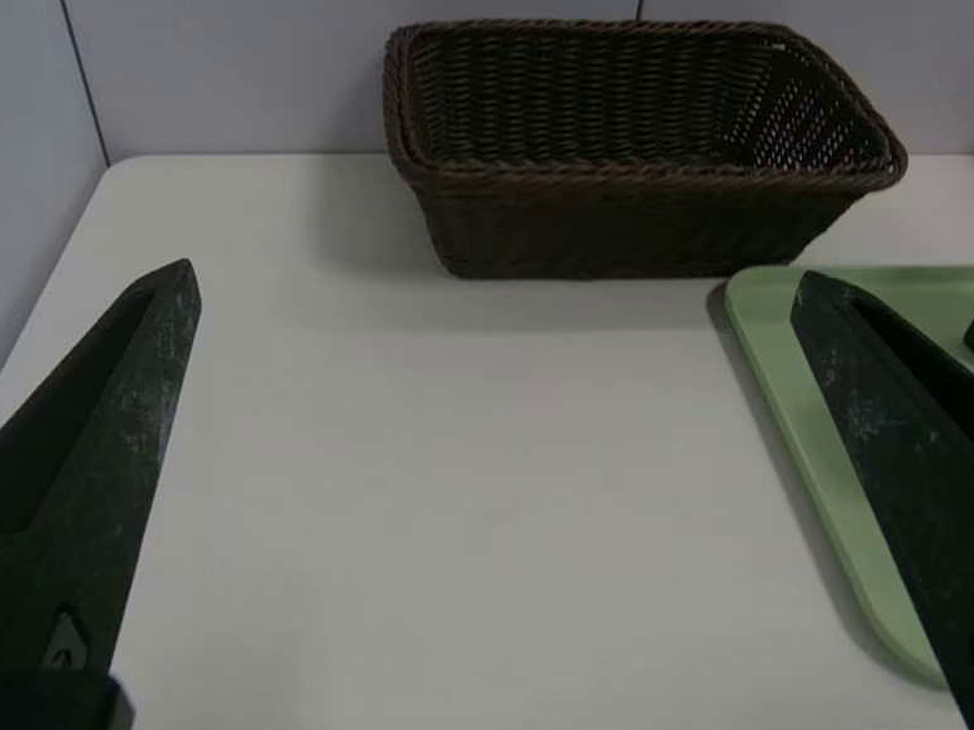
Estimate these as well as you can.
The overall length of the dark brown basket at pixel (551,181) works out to 28.9 cm.
